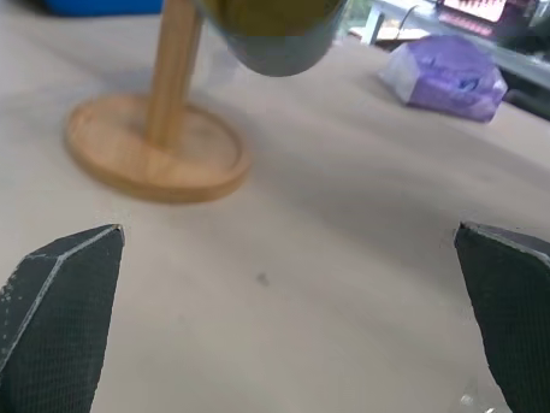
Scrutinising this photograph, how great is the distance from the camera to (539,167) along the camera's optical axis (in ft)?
1.620

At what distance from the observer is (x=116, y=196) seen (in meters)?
0.255

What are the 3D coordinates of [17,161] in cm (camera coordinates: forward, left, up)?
(25.3, 14.2, 2.5)

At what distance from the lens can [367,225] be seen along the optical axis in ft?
1.005

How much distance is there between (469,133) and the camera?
523mm

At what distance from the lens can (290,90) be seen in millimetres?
467

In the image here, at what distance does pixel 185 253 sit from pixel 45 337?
17.2 centimetres

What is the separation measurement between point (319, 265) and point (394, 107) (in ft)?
1.023

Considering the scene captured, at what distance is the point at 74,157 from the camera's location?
0.882ft

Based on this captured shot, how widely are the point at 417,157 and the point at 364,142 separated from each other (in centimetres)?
5.0

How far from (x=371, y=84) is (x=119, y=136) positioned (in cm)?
36.0

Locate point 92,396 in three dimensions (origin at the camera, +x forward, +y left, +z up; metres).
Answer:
(0.080, 0.031, -0.033)

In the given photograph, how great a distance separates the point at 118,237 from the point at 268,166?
0.237 meters

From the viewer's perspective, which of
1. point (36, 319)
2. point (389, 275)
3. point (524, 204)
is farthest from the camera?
point (524, 204)

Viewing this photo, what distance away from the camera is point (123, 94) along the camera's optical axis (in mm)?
331

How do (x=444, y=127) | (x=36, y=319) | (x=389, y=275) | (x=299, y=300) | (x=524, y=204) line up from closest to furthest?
(x=36, y=319) → (x=299, y=300) → (x=389, y=275) → (x=524, y=204) → (x=444, y=127)

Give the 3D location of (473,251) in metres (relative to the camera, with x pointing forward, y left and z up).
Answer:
(0.100, -0.041, -0.009)

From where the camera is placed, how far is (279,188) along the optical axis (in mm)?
313

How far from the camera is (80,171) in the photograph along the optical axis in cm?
26.3

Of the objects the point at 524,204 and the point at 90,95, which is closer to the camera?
the point at 90,95

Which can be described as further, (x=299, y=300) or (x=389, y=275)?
(x=389, y=275)

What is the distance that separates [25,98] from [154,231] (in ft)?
0.499

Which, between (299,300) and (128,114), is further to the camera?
(128,114)
